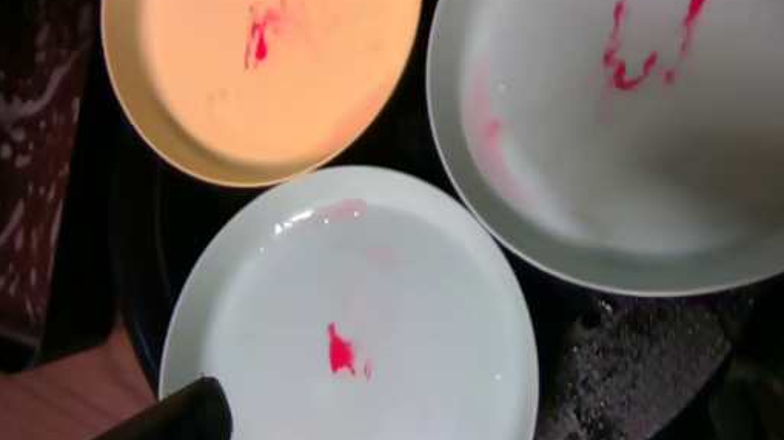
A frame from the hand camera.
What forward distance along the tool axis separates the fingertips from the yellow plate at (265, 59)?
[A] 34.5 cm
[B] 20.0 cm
B
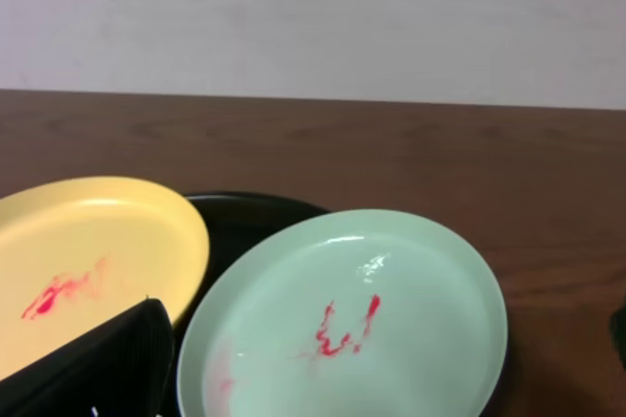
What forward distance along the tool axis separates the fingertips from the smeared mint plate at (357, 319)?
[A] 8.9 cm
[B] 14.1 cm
B
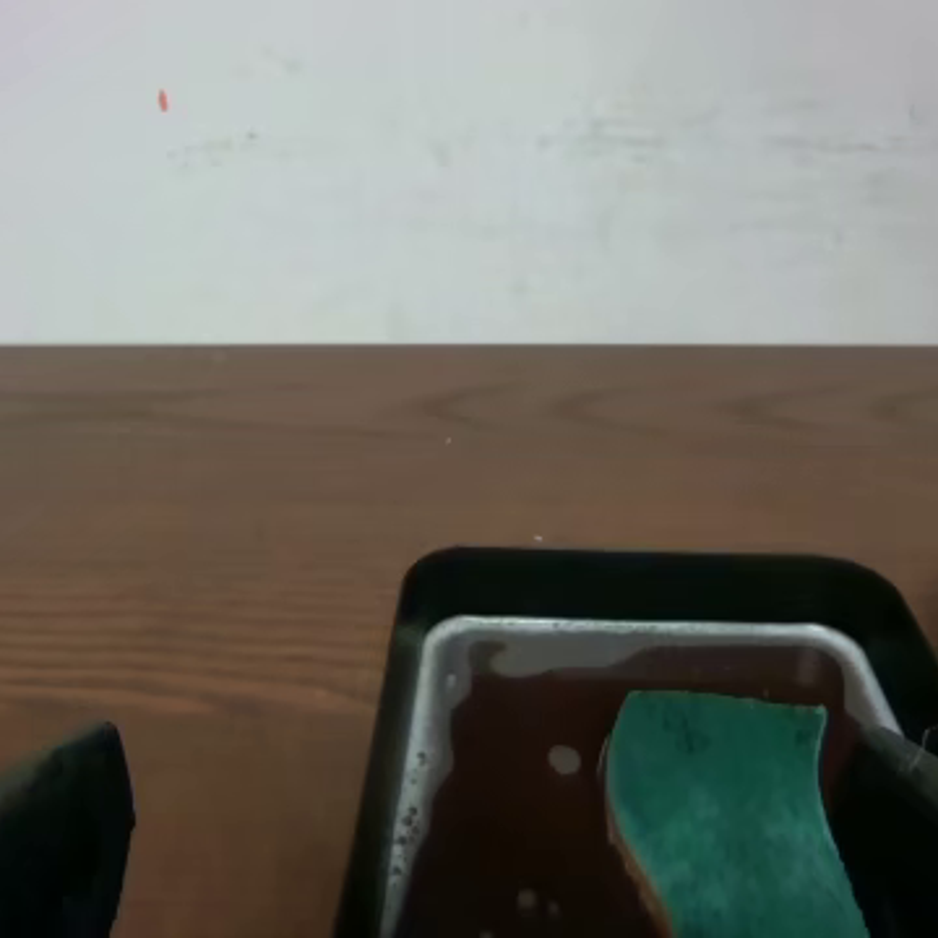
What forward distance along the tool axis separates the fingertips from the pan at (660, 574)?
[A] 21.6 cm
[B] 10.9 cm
A
